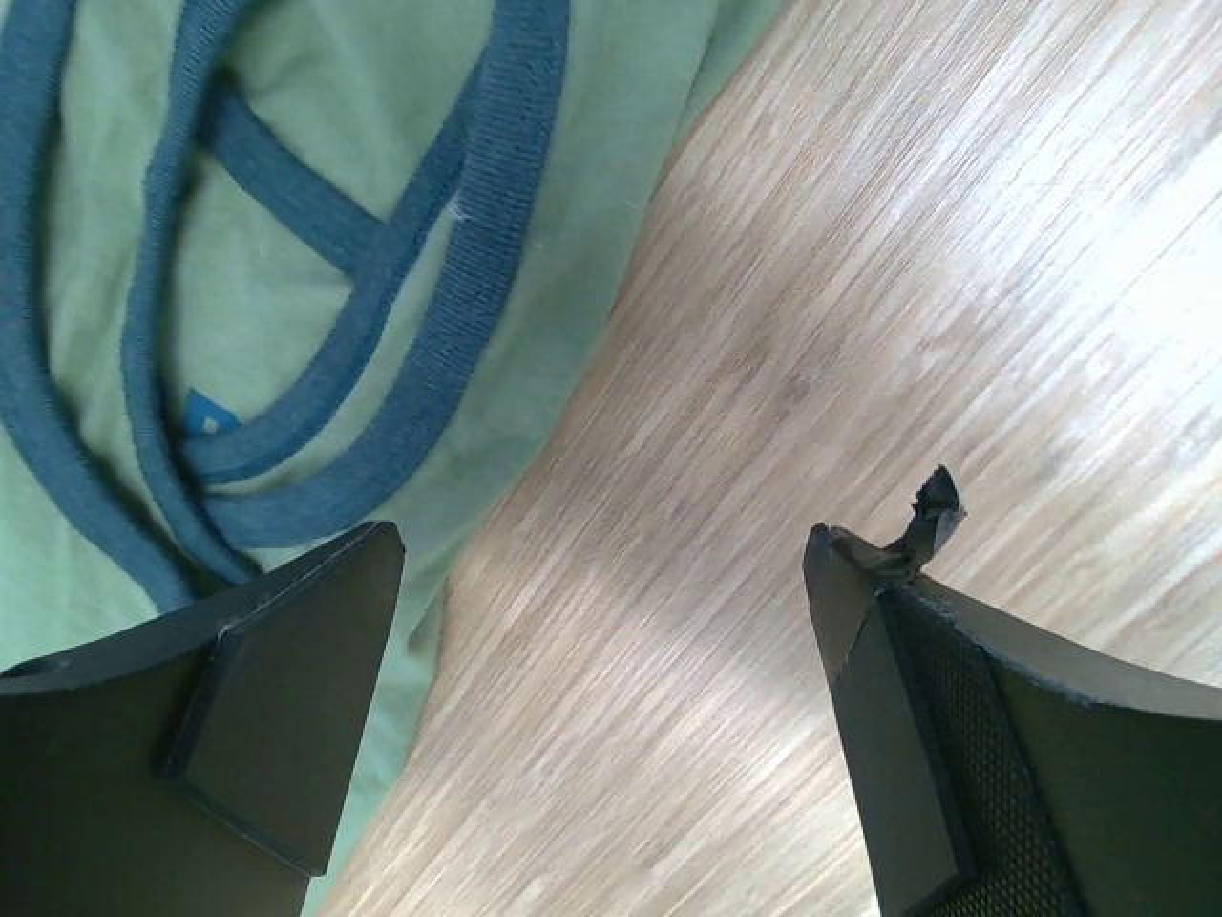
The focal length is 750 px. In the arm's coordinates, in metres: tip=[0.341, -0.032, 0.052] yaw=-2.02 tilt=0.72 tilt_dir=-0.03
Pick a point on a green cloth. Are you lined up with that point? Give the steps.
Green cloth: at (354, 85)
Going straight down, the gripper lands at: (659, 492)
Error right in the image ≈ -0.074 m
Error up in the image ≈ 0.098 m
Image right, in the arm's axes = (cos(yaw), sin(yaw)) = (cos(-2.02), sin(-2.02)) = (-0.434, -0.901)
Image up, in the arm's axes = (-sin(yaw), cos(yaw)) = (0.901, -0.434)
Move = error right * image right + error up * image up = -0.074 * (-0.434, -0.901) + 0.098 * (0.901, -0.434) = (0.120, 0.024) m
Goal = tip + move = (0.341, -0.032) + (0.120, 0.024) = (0.461, -0.008) m
Distance to move = sqrt(0.120^2 + 0.024^2) = 0.122 m
Lined up (within 0.02 m)? 0.122 >= 0.02, so no
